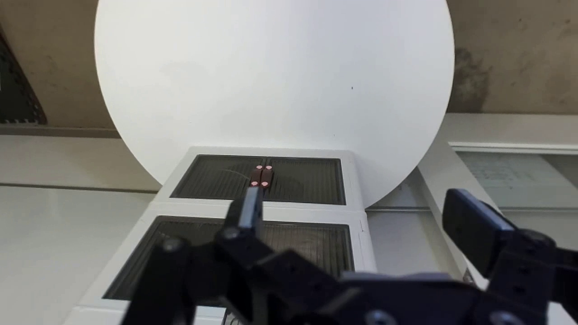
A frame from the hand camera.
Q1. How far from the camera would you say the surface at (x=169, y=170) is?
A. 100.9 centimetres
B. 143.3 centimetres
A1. A.

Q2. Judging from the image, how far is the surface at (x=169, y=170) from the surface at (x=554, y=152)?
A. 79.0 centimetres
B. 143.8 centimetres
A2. B.

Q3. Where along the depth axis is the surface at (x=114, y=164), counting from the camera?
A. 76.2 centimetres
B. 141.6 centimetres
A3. B.

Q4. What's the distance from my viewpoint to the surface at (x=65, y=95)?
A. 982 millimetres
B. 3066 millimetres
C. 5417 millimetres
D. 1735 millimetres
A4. D.

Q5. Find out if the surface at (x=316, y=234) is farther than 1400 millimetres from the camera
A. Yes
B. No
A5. B.

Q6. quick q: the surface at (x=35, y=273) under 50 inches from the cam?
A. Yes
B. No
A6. A.

